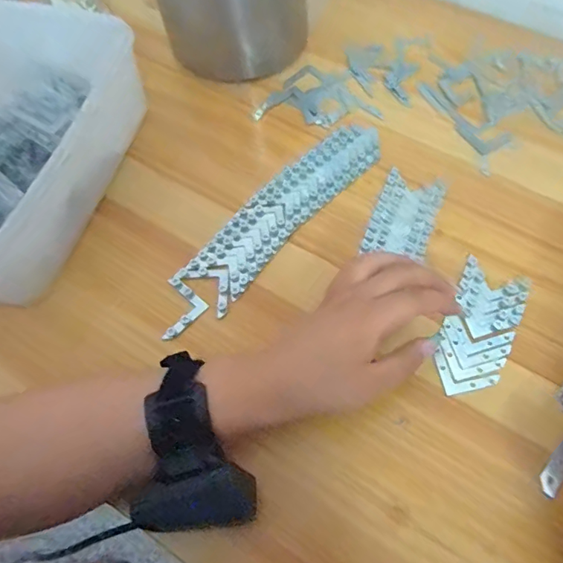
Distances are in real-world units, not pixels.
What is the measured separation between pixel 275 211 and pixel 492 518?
0.29 meters

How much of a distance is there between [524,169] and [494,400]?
0.704 ft

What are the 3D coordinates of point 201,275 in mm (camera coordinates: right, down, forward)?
(-65, -4, 403)

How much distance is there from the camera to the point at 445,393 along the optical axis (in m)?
0.33

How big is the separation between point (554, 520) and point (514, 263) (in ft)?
0.65

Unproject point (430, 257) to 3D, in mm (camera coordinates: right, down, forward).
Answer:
(125, -20, 395)

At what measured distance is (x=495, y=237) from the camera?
1.295 ft

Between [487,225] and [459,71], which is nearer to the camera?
[487,225]

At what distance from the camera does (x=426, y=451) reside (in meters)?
0.32

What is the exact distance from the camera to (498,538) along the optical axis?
0.951 feet

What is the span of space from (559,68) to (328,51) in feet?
0.80

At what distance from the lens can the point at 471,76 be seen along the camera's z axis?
0.49 metres

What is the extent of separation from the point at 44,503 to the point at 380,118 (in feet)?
1.36

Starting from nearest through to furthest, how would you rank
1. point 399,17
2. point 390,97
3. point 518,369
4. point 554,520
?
1. point 554,520
2. point 518,369
3. point 390,97
4. point 399,17

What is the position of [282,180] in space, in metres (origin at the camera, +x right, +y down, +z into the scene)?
(0.002, -0.091, 0.442)

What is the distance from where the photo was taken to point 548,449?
12.03 inches

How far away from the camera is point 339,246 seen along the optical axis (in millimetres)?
402

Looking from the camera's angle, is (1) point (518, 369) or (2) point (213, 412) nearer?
(2) point (213, 412)

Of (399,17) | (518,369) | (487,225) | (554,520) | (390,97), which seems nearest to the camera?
(554,520)

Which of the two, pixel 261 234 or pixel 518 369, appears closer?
pixel 518 369

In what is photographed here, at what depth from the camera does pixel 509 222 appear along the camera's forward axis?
39.5cm

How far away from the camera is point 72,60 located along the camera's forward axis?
1.432ft

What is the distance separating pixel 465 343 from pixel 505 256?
0.09 m
